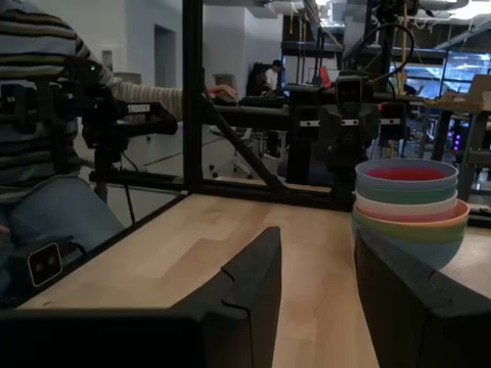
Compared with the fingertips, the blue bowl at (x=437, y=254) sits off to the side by 20.1 cm right.
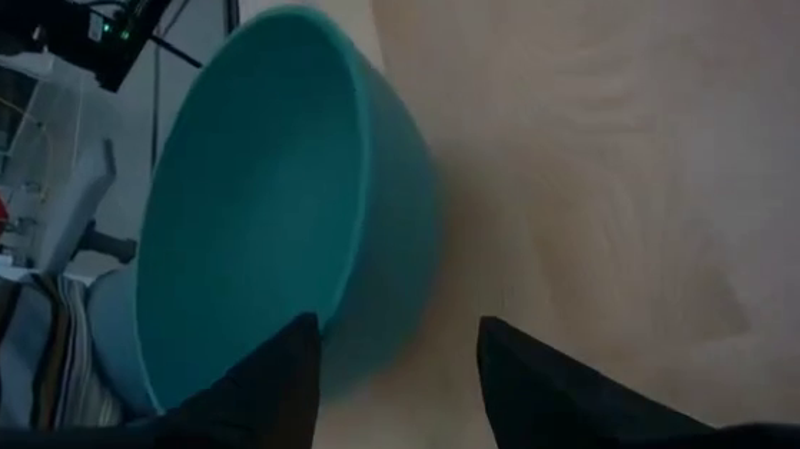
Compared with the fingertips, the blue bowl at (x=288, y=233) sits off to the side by 4.0 cm left.
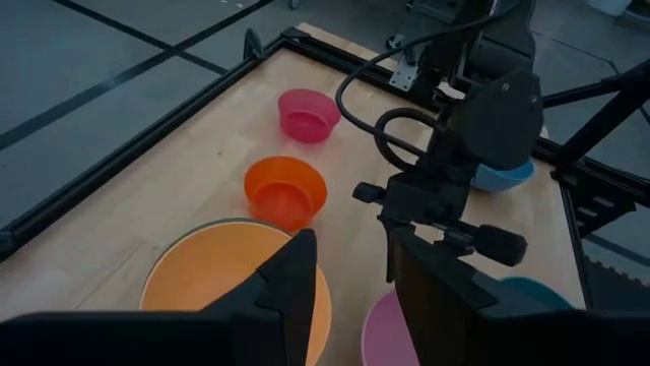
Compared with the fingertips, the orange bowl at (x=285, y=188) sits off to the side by 7.7 cm left.
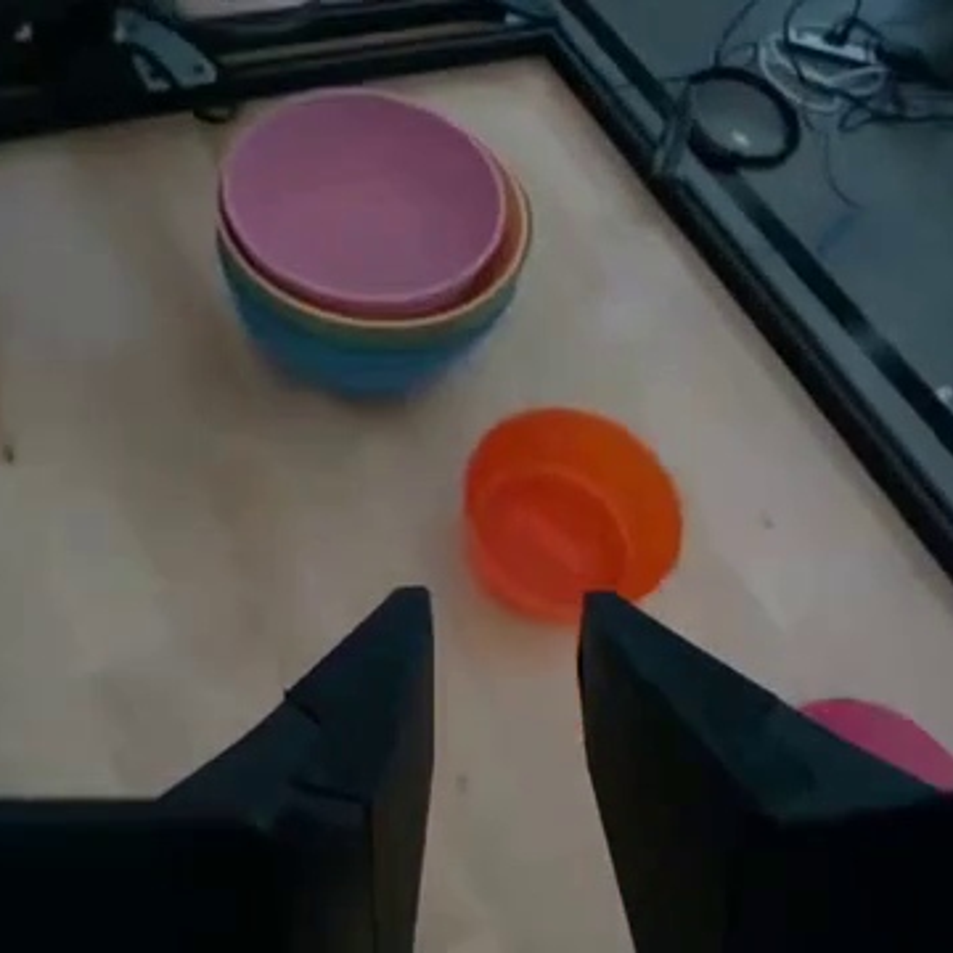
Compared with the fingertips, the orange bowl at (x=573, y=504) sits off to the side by 8.1 cm right.
